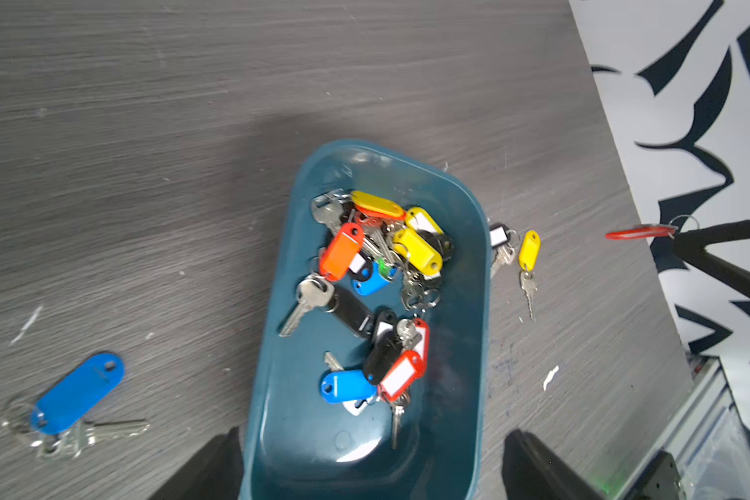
grip width for the blue tag at 96,377: 2.3 centimetres.
